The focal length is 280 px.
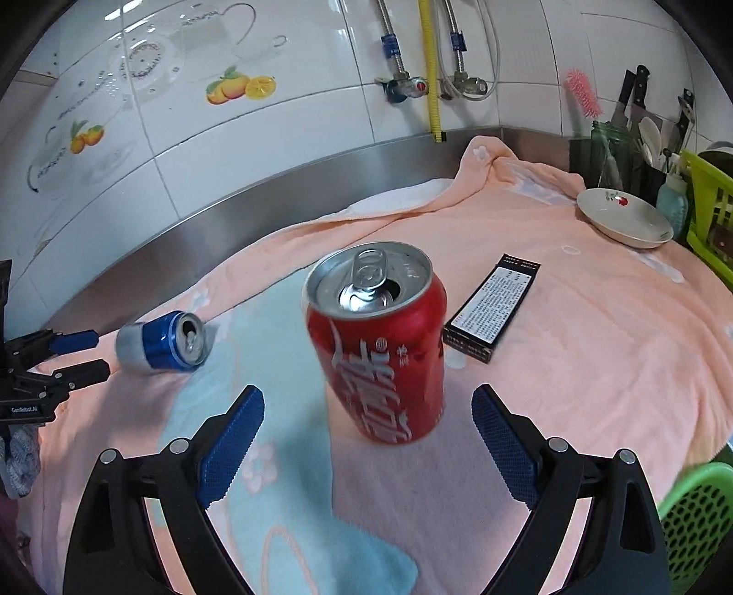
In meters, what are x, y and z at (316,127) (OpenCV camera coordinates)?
(-0.074, -0.275, 0.351)

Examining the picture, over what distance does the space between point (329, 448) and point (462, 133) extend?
54.0 cm

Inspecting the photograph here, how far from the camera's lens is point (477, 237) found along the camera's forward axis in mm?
333

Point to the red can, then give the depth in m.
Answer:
(383, 343), 0.101 m

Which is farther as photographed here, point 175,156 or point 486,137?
point 486,137

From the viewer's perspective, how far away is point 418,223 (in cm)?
38.3

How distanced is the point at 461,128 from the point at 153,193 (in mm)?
540

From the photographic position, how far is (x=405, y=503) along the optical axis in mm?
138

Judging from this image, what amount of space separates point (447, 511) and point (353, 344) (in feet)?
0.388

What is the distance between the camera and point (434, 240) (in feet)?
1.131

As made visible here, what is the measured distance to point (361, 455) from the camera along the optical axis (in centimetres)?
16.9

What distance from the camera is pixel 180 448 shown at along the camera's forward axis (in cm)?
6.4

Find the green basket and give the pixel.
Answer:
(692,522)

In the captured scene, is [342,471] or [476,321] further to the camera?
[476,321]

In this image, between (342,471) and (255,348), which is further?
(255,348)

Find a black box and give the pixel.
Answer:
[493,306]

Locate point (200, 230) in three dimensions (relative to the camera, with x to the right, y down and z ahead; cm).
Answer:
(-23.1, -11.4, 33.4)

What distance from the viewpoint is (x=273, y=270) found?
1.162 feet

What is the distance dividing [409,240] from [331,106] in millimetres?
242

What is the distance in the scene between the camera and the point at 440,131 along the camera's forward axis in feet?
1.368
